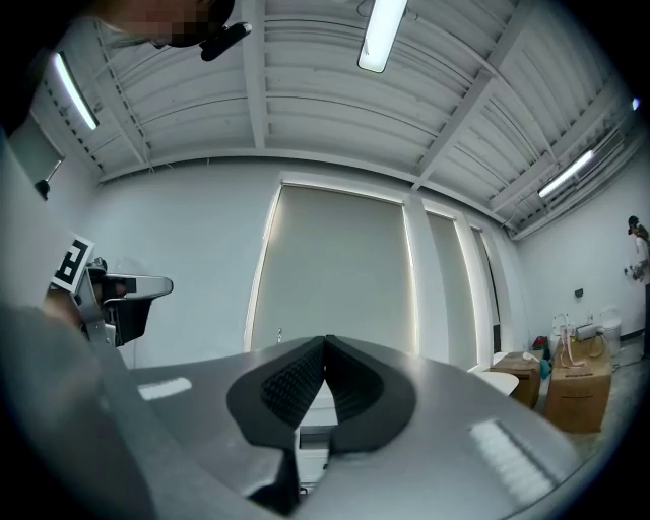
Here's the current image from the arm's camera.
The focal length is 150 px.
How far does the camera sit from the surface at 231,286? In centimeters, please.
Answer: 102.8 cm or so.
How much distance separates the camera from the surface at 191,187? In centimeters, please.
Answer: Its depth is about 128.5 cm.
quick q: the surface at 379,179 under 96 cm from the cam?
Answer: no
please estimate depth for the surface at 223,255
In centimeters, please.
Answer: Its depth is about 110.3 cm.
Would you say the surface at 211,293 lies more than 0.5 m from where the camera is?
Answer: yes
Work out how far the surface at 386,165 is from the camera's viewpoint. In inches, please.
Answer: The surface at 386,165 sits about 61.3 in away.
